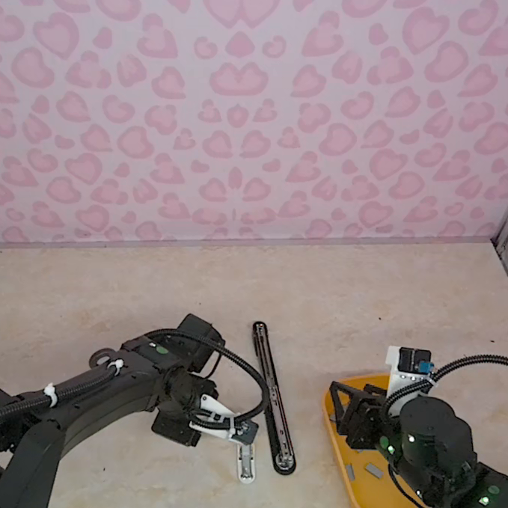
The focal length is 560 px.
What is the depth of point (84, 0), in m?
0.889
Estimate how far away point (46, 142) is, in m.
1.074
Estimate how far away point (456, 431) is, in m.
0.584
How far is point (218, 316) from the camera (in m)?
1.109
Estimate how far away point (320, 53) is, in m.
0.953
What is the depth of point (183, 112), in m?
1.034
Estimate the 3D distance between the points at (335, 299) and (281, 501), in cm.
43.1
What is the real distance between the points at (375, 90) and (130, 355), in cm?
68.1
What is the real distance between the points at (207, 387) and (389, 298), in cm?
49.6
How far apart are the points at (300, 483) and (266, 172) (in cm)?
59.8
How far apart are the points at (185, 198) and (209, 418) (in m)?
0.544
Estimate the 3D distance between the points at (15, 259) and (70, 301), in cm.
18.0
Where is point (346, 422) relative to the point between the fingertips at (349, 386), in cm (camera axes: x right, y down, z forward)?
-2.4, 3.3, -8.2
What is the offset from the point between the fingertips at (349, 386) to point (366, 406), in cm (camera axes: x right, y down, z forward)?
-0.6, 0.7, -10.9
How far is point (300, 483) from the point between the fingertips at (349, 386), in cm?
20.1
